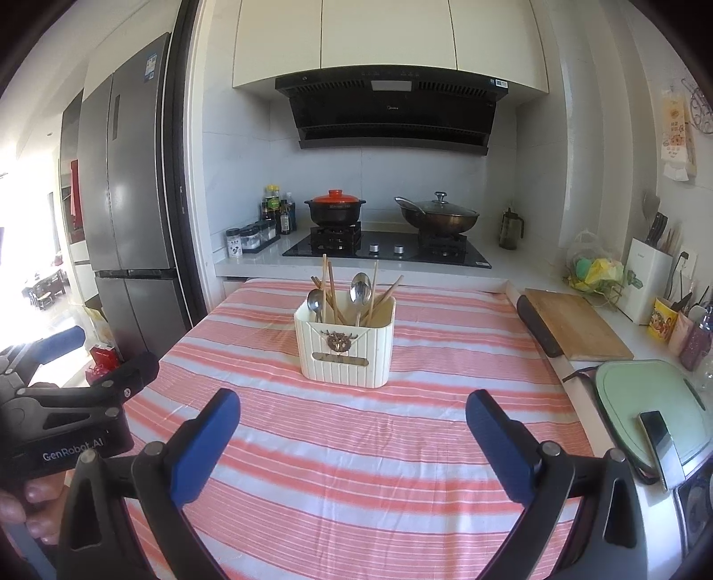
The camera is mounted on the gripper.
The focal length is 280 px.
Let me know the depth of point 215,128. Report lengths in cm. 76 cm
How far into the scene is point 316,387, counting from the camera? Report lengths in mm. 464 mm
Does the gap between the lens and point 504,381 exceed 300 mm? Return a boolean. True
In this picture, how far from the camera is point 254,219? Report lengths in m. 1.18 m
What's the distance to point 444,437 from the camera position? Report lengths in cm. 36 cm
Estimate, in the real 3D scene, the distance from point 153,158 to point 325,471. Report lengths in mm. 1110 mm
